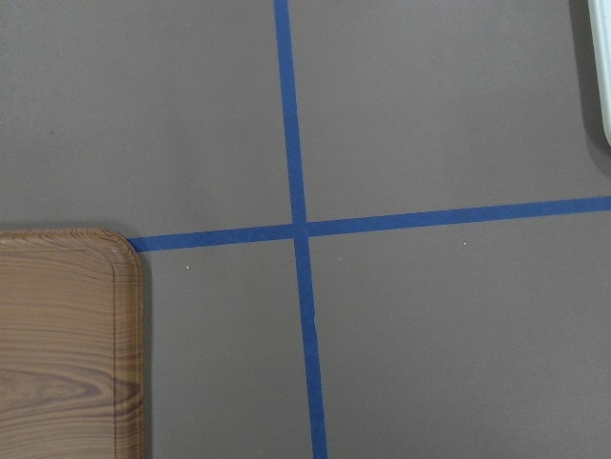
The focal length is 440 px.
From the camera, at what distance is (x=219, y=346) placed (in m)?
0.299

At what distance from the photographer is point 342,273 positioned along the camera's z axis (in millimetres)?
304

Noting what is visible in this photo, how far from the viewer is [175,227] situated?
0.991 feet

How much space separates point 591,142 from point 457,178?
9.9 centimetres

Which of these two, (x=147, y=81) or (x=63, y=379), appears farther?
(x=147, y=81)

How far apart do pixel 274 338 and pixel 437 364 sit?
0.112 m

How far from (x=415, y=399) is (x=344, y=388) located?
4.9cm

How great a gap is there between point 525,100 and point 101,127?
0.295m

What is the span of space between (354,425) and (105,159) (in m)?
0.247

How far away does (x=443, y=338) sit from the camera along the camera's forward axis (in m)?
0.303

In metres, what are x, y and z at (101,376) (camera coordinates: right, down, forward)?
(-0.132, 0.093, 0.287)

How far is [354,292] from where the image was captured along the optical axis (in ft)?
0.995

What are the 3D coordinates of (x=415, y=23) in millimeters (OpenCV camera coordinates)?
(77, -147, 313)

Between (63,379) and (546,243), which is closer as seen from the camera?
(63,379)

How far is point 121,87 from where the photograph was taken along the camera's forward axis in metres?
0.305

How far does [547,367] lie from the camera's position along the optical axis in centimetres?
30.4

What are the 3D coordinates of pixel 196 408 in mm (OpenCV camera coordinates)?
(-73, 118, 296)

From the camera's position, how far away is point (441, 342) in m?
0.303

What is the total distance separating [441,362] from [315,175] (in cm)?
15.4

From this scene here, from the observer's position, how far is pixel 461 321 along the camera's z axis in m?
0.304
